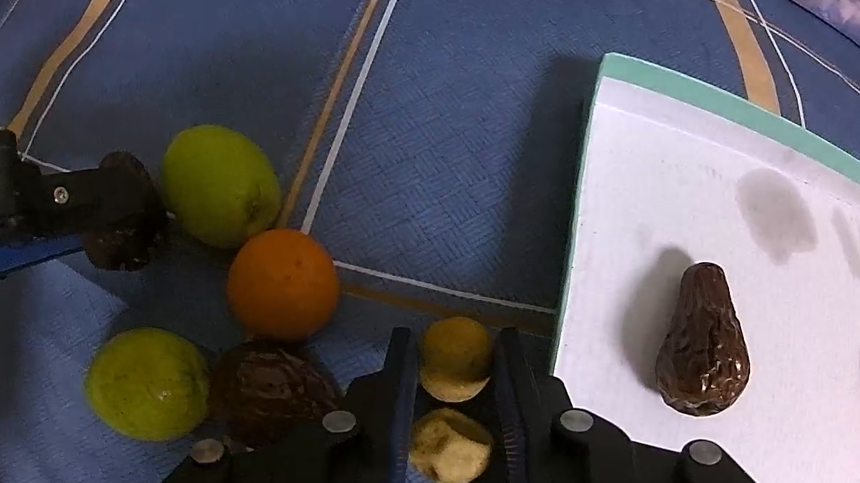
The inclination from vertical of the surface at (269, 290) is 76 deg.
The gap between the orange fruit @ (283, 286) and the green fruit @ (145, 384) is 18 mm.
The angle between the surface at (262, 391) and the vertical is 81 deg.
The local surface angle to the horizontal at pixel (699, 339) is 49 deg.
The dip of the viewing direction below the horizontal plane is 72 deg.
